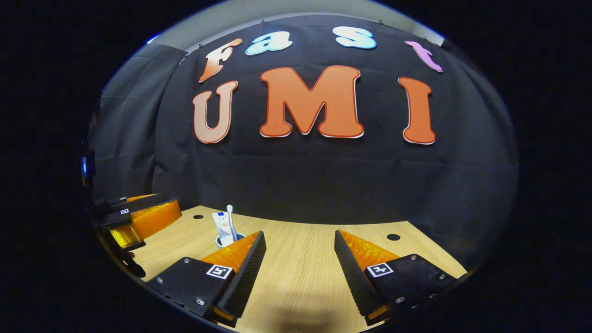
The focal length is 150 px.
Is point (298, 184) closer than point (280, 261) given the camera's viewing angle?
No

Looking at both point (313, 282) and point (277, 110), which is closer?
point (313, 282)

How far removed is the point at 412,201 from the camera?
433mm

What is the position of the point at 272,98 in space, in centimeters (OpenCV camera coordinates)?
(-8.2, -26.9, 42.9)

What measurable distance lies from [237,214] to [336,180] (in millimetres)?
464

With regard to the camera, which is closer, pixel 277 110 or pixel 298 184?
pixel 277 110

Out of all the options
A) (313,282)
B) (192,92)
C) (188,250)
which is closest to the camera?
(313,282)

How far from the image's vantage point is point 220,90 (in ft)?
1.465

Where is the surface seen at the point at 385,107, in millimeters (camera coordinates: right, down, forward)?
(288, -231, 379)

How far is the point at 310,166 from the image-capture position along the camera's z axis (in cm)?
47.4

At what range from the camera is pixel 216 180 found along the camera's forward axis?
1.816 ft

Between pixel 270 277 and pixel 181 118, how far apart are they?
2.636 ft

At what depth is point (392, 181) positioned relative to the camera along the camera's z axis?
0.435 meters

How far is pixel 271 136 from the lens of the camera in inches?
18.32

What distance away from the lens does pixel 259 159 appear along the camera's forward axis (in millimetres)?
496

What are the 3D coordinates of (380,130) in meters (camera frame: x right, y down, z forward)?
(0.267, -0.146, 0.402)

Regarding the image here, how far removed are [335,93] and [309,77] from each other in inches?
4.26

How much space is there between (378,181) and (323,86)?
1.302 feet

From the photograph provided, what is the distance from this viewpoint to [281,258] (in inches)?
13.43

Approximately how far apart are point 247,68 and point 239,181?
1.673 feet

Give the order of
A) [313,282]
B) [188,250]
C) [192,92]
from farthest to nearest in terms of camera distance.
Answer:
[192,92] → [188,250] → [313,282]

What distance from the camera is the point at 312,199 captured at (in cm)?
50.3

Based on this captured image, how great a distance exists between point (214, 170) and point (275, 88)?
428 millimetres
